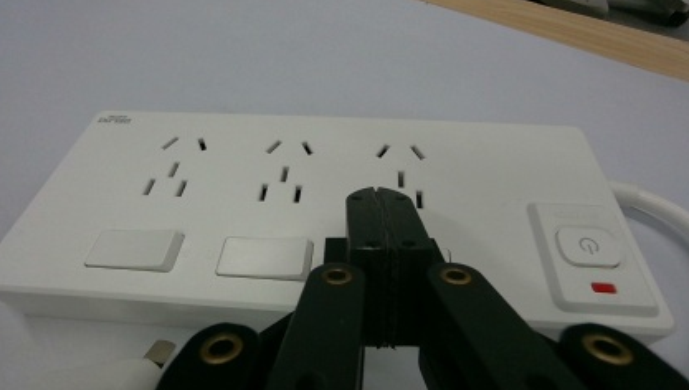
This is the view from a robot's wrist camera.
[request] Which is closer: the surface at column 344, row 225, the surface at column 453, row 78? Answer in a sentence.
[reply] It looks like the surface at column 344, row 225 is nearer.
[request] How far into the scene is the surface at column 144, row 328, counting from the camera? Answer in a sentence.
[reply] The surface at column 144, row 328 sits about 12.5 centimeters away.
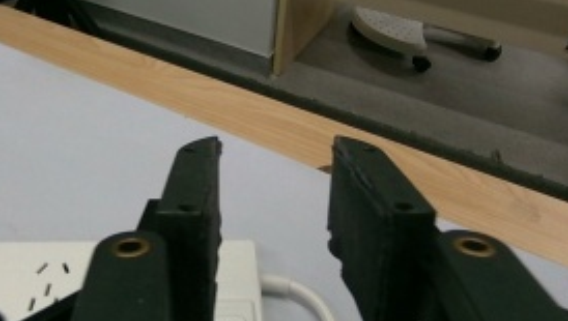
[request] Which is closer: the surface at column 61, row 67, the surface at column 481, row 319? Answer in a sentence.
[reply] It looks like the surface at column 481, row 319 is nearer.
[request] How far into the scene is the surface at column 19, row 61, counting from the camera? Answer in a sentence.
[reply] The surface at column 19, row 61 sits about 45.3 centimeters away.
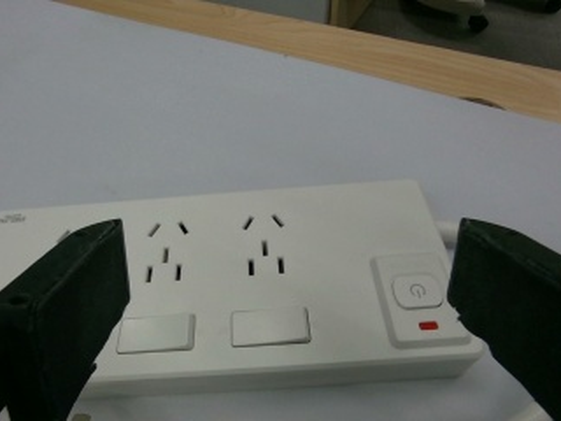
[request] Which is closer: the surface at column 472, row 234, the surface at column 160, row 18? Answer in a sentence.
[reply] It looks like the surface at column 472, row 234 is nearer.
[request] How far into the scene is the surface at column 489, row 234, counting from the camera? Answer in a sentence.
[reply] The surface at column 489, row 234 sits about 8.6 centimeters away.
